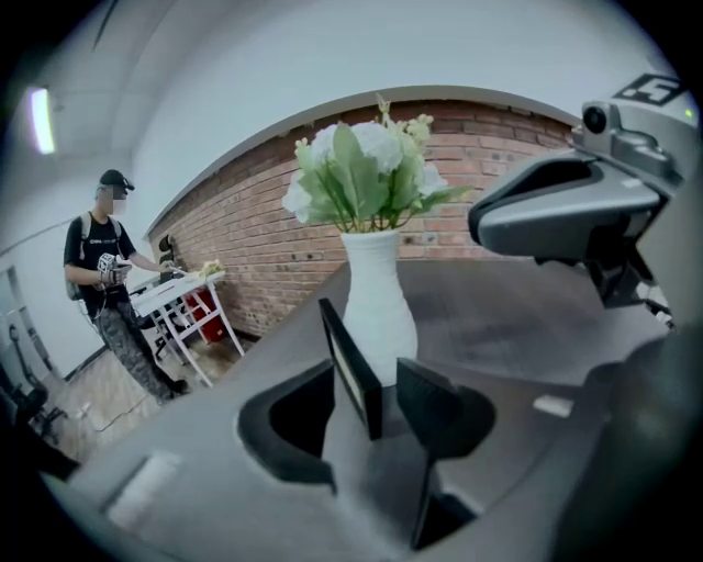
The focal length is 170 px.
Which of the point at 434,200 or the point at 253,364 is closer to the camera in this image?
the point at 434,200

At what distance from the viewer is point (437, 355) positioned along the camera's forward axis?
0.245 meters

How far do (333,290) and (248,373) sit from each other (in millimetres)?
335

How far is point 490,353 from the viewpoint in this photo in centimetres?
21.8

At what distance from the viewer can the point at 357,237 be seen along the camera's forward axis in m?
0.145

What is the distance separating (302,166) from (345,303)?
355mm

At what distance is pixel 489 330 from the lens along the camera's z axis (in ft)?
0.871

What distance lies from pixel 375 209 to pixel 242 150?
1.038m

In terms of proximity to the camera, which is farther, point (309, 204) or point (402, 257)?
point (402, 257)

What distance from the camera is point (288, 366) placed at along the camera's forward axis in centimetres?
25.5

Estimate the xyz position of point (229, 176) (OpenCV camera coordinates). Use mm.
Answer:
(-819, -659, 799)

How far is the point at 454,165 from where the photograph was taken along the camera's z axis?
0.532m

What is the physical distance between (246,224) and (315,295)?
801 millimetres

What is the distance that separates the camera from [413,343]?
18.6 cm

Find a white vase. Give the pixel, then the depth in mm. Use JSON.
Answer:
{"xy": [376, 303], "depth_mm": 168}

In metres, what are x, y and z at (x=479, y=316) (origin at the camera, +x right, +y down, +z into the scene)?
(0.265, 0.082, 0.309)

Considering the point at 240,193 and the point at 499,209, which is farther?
the point at 240,193

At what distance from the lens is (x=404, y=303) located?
0.181 metres
